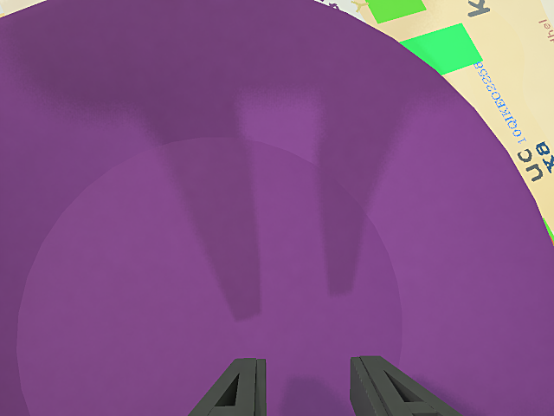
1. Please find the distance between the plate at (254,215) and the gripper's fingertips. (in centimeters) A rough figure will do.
5 centimeters
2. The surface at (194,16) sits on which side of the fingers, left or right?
Left
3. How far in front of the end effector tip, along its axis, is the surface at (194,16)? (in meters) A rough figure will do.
0.03 meters
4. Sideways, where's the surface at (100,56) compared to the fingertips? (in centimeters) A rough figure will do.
Left 5 centimeters
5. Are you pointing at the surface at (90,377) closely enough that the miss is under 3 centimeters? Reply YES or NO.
NO
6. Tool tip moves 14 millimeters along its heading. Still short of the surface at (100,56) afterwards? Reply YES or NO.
YES
